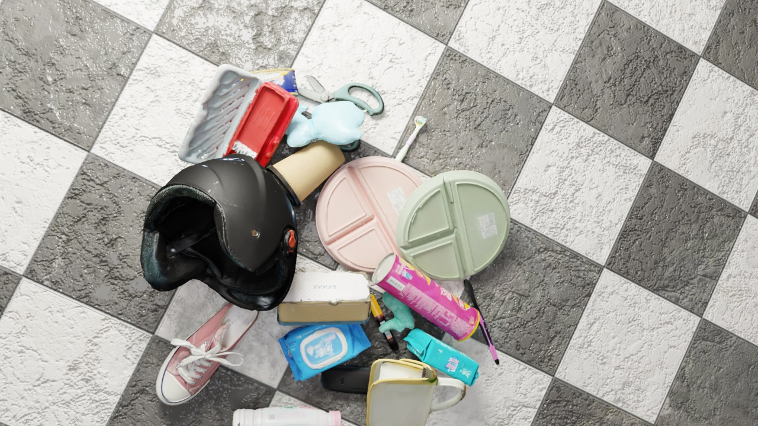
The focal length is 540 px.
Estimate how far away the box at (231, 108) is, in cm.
95.9
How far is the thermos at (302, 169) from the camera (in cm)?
100.3
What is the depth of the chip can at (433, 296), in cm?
102.5
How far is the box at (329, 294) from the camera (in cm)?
99.7
